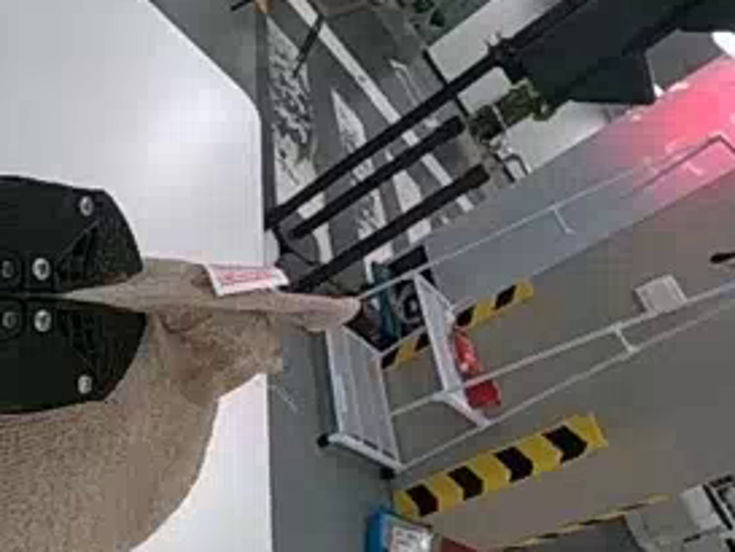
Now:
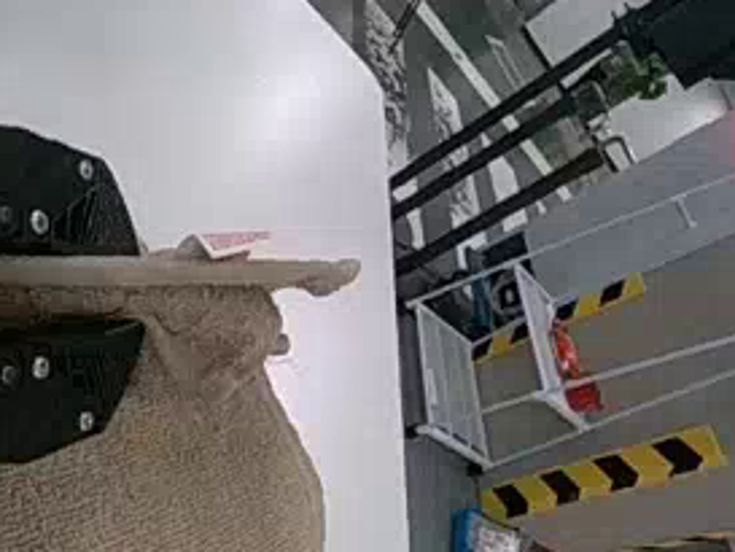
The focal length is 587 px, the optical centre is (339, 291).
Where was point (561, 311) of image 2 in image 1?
[461, 316]
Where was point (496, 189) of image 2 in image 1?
[401, 202]
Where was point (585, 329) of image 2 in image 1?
[483, 332]
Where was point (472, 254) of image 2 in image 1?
[377, 267]
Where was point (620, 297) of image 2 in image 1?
[512, 301]
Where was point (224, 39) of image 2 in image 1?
[97, 68]
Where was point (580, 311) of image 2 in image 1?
[477, 315]
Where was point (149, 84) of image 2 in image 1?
[20, 110]
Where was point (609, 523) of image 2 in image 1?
[511, 513]
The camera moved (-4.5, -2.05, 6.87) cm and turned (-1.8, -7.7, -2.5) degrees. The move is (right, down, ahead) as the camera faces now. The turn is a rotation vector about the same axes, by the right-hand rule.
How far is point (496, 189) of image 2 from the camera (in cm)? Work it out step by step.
Same point in image 1: (401, 202)
Lens distortion: small
With the camera's turn undone = (401, 202) rotated by (1.8, 7.7, 2.5) degrees = (487, 185)
Parallax in x = 487 - 496 = -9 px, too small to triangulate
Depth ~ 429.4 cm
